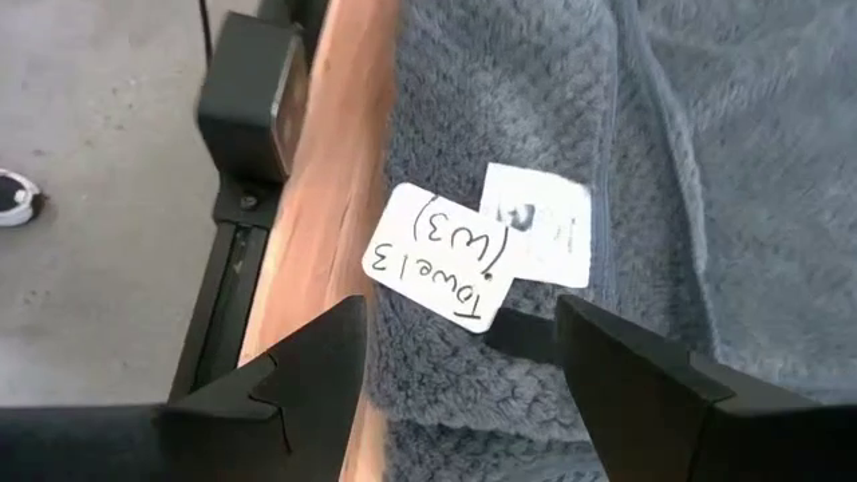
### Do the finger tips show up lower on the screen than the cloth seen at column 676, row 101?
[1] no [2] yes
[2] yes

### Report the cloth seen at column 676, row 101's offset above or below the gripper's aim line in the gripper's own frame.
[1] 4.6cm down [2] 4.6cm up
[2] 4.6cm up

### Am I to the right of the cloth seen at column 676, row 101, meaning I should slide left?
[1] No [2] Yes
[1] No

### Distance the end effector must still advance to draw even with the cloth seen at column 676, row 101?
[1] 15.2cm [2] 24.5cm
[1] 15.2cm

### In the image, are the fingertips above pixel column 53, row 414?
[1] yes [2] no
[1] yes

